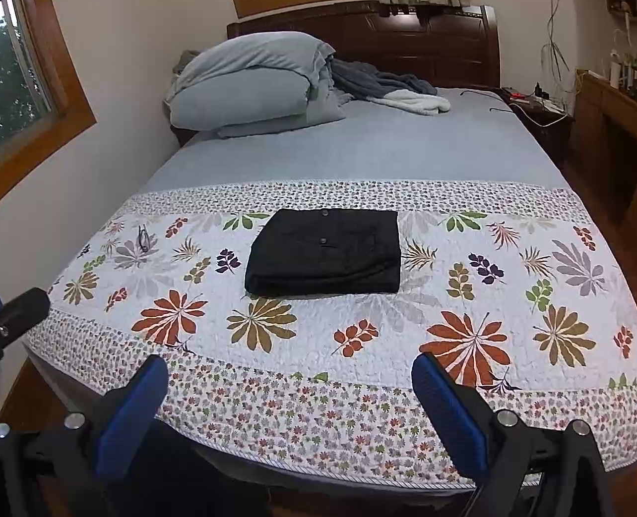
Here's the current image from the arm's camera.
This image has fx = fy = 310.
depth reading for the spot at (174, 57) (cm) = 183.6
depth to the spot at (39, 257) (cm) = 104.2
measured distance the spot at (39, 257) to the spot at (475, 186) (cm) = 187.2
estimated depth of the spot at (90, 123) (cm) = 126.2
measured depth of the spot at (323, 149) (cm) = 110.9
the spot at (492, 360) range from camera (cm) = 43.3
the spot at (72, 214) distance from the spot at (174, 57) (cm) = 150.9
